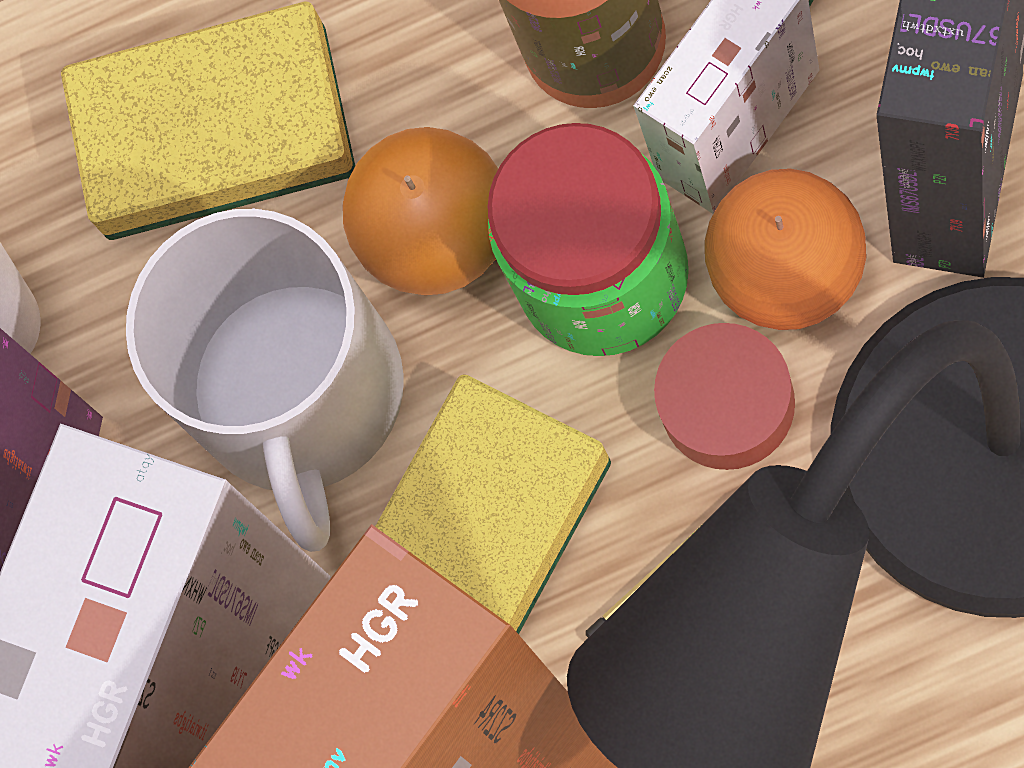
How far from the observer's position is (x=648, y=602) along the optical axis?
0.93 meters

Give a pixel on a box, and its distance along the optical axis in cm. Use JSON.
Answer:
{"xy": [726, 93], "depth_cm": 113.3}

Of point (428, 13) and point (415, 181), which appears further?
point (428, 13)

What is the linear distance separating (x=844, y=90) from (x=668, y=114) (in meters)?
0.11

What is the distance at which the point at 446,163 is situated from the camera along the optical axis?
117.4 centimetres

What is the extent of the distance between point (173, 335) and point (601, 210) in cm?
18.3

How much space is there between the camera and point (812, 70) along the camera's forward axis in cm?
121.2

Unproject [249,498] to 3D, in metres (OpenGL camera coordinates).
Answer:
(-0.105, -0.046, -1.212)

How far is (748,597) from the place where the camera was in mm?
906

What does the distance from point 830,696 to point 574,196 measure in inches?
8.45

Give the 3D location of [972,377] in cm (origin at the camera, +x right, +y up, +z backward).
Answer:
(17.6, 0.2, -116.2)

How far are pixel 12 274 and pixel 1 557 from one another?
0.12m

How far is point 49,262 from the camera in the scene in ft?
4.11

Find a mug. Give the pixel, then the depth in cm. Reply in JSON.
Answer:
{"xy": [263, 351], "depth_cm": 122.3}

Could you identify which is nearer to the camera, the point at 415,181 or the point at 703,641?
the point at 703,641

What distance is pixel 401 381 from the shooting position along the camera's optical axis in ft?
3.97

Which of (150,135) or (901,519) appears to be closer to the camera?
(901,519)

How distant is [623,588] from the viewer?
118.0 cm

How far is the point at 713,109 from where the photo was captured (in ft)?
3.71
